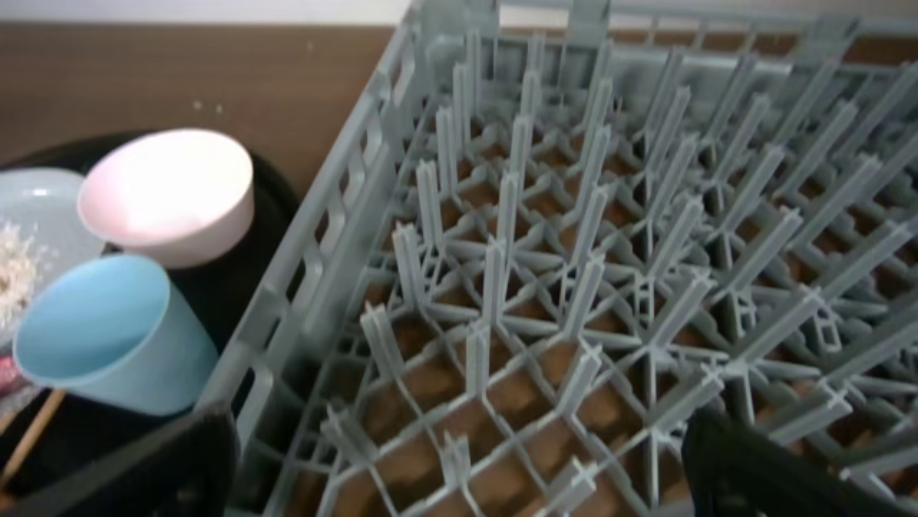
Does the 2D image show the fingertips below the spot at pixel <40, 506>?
No.
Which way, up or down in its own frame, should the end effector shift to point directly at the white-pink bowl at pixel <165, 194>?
Down.
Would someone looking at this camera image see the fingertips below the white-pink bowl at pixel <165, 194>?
Yes.
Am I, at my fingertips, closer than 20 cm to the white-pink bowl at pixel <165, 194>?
No.
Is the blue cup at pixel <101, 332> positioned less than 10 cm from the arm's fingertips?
No.
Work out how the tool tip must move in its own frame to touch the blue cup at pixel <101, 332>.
Left by 21.6 cm / down by 8.7 cm / forward by 16.2 cm.
